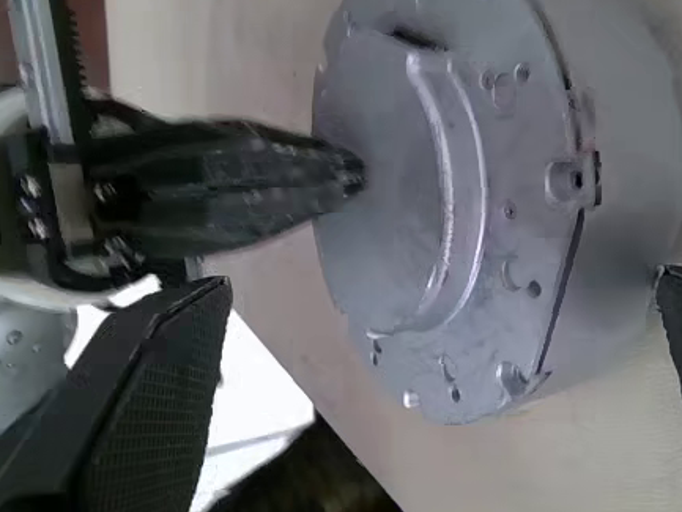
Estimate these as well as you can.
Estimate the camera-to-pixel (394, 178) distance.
It's about 5 inches away.
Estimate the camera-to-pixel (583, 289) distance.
It's about 4 inches away.
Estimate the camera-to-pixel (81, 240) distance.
It's about 6 inches away.
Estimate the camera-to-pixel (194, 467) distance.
It's about 3 inches away.
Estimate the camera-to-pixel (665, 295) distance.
It's about 3 inches away.
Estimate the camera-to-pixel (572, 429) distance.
It's about 5 inches away.
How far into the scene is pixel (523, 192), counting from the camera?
It's roughly 4 inches from the lens.
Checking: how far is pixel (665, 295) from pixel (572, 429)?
2 inches
